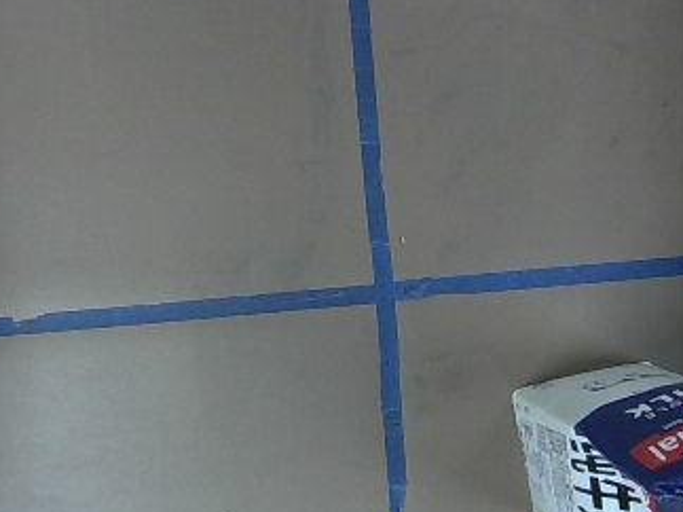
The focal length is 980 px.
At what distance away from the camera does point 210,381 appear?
50.3 cm

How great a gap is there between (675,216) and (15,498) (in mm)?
373

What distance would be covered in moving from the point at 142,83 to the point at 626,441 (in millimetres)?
291

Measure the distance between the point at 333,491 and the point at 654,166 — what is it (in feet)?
0.78

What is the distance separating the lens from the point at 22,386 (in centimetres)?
50.0

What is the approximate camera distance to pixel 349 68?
19.69 inches

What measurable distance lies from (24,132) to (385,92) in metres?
0.18

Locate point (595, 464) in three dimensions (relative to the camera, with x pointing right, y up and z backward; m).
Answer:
(0.104, -0.085, -0.394)

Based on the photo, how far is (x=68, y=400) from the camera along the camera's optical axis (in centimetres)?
50.1

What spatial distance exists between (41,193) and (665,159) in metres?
0.32

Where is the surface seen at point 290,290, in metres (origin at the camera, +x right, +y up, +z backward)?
(-0.026, -0.018, -0.503)

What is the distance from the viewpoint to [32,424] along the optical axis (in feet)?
1.64

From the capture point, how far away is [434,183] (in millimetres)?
504

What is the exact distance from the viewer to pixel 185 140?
49.8 cm

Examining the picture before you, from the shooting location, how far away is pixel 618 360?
1.679ft

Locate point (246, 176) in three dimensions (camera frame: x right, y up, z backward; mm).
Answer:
(-48, 40, -500)

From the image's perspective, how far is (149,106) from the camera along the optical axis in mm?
497

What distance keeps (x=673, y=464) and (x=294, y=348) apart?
220 millimetres
